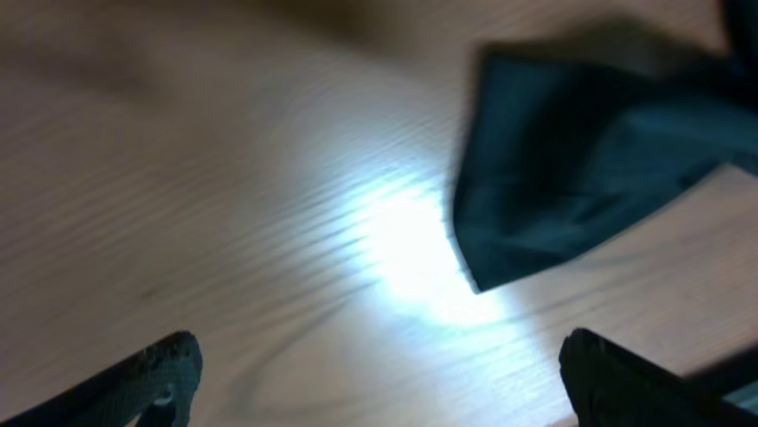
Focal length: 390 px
Operator: If you want to line up with the black garment at (596,138), is it a left or a right move?
Robot: Pretty sure it's right.
Operator: How far does the hand have to reach forward to get level with the black garment at (596,138)?
Robot: Close to 10.6 centimetres.
Operator: Using the camera on the wrist, should the hand be nudged up or down to point right at the black garment at (596,138)?
Robot: The gripper should go up.
